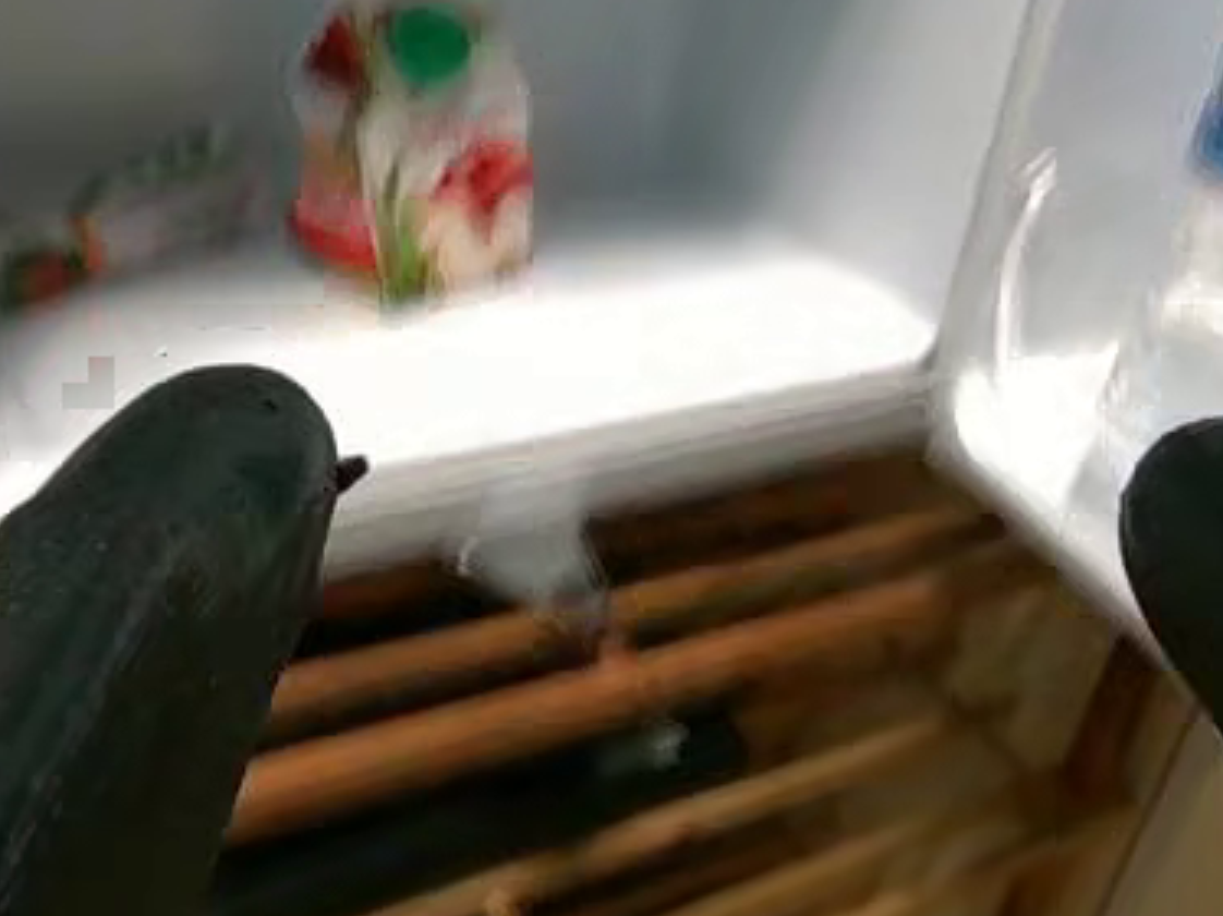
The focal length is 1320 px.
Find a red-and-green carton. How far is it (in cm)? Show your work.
Location: (413, 129)
Opposite edges: (299, 132), (528, 132)
Apparent size = 528 - 299 = 229 px
True size ≈ 7.9 cm
Distance = focal length * true size / apparent size = 1320 * 7.9 / 229 = 45.5 cm
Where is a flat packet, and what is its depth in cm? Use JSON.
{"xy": [34, 240], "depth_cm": 42.9}
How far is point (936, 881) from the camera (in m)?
0.577
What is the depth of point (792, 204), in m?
0.546
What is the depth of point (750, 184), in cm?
56.7
